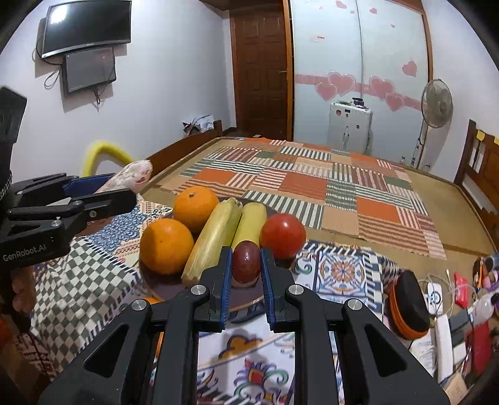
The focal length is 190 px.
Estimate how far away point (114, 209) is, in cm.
11.5
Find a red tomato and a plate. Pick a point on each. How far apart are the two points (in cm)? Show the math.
Red tomato: at (283, 234), depth ≈ 18.3 cm
Plate: at (163, 287), depth ≈ 18.1 cm
Gap across the image ≈ 13.8 cm
Depth gap = 18.3 - 18.1 = 0.2 cm
Total distance = √(gap across the image² + depth gap²) = √(13.8² + 0.2²) = 13.8 cm
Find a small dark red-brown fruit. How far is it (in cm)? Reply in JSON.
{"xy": [246, 266], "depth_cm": 10.8}
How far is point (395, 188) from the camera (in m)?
0.698
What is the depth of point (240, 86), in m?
2.353
